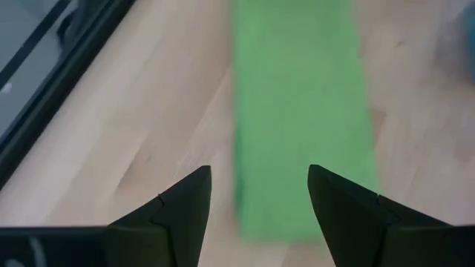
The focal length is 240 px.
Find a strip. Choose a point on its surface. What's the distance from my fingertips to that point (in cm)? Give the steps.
Where the fingertips would meet: pixel (261, 177), depth ≈ 11.0 cm
Strip: pixel (301, 111), depth ≈ 27.1 cm
Ahead = object depth − fingertip depth = 27.1 − 11.0 = 16.1 cm
Right of the fingertips ≈ 6.0 cm
Down from the fingertips ≈ -4.6 cm
Total distance = √(ahead² + right² + down²) = √(16.1² + 6.0² + (-4.6)²) = 17.8 cm
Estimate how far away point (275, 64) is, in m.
0.29
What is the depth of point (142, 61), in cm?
29.3
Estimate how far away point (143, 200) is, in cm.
24.9
